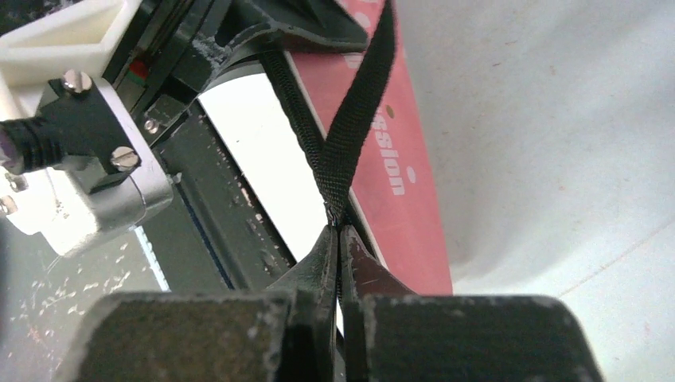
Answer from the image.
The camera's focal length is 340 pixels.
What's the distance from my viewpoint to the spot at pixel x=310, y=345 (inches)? It's about 1.9 inches away.
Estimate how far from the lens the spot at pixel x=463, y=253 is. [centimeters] Looks like 24.7 centimeters.
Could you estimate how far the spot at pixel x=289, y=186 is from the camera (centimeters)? 30.1 centimeters or so.
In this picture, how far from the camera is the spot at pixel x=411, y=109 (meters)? The spot at pixel x=411, y=109 sits about 0.239 meters away.
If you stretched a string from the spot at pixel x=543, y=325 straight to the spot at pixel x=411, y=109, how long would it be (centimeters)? approx 22.1 centimeters
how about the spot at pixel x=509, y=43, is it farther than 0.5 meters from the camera No.
